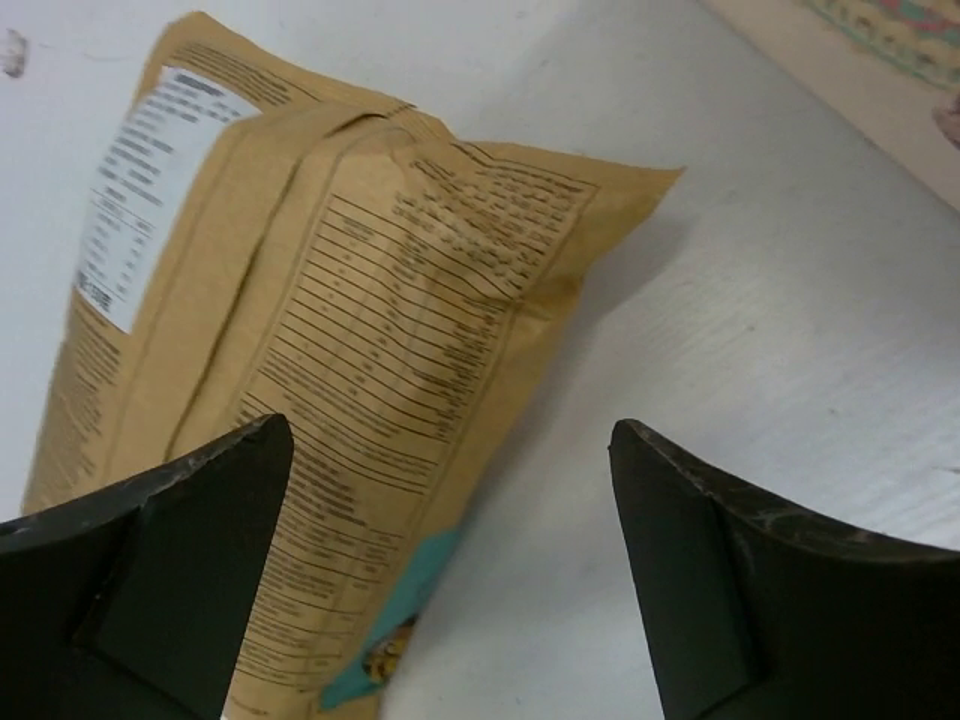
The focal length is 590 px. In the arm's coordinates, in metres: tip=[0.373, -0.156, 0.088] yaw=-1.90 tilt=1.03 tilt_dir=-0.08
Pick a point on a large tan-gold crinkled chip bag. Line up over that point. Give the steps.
Large tan-gold crinkled chip bag: at (300, 345)
Spot straight below the gripper: (493, 430)
Offset right in the picture ~ -0.050 m
Offset up in the picture ~ 0.024 m
Picture right, in the arm's axes = (cos(yaw), sin(yaw)) = (cos(-1.90), sin(-1.90)) = (-0.323, -0.946)
Picture up, in the arm's axes = (-sin(yaw), cos(yaw)) = (0.946, -0.323)
Move = offset right * picture right + offset up * picture up = -0.050 * (-0.323, -0.946) + 0.024 * (0.946, -0.323) = (0.039, 0.040) m
New position = tip + move = (0.373, -0.156) + (0.039, 0.040) = (0.412, -0.116) m
Length of the move = sqrt(0.039**2 + 0.040**2) = 0.056 m
Lined up before moving (within 0.02 m)? 0.056 >= 0.02, so no
